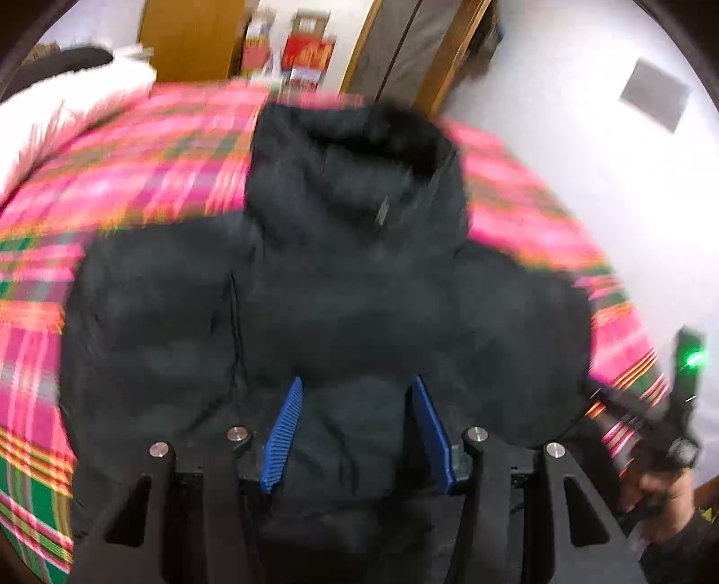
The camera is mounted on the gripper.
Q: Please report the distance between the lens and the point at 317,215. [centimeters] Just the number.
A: 22.6
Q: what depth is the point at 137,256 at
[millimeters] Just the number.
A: 121
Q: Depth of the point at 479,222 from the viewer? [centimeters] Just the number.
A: 41.2
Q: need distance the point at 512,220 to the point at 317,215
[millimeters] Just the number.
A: 435
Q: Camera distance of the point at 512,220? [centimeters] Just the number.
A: 46.8
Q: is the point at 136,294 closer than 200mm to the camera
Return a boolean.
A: True
